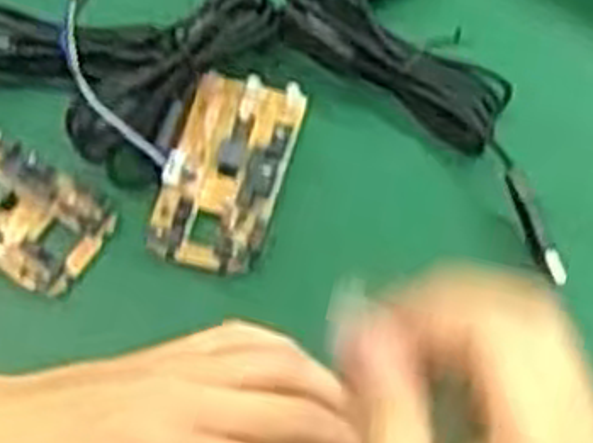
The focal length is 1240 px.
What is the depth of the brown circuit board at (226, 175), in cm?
48.3
